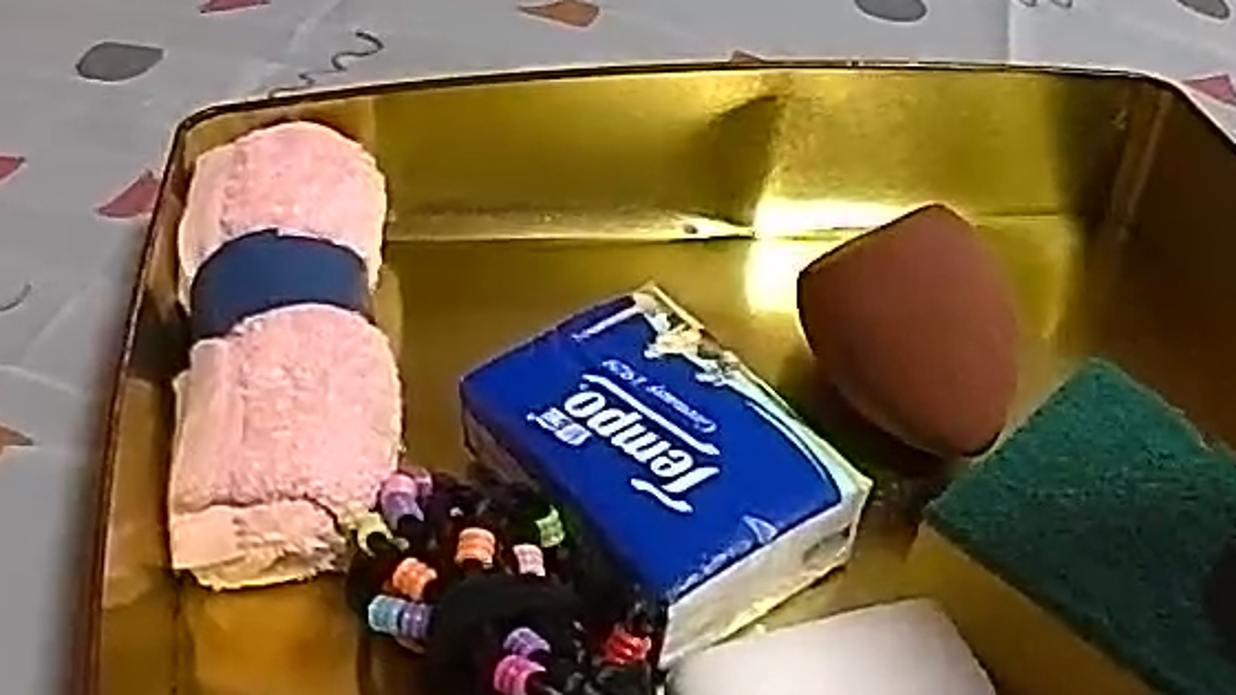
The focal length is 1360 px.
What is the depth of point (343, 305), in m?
0.290
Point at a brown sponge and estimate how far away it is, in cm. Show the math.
Location: (906, 314)
Endpoints: (833, 387), (1009, 299)
Apparent size = √((1009 − 833)² + (387 − 299)²) = 197 px
Real size ≈ 4.5 cm
Depth = focal length × real size / apparent size = 1360 × 4.5 / 197 = 31.1 cm
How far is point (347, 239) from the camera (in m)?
0.304
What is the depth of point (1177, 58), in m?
0.500
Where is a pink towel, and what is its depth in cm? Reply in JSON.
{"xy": [281, 402], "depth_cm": 25.9}
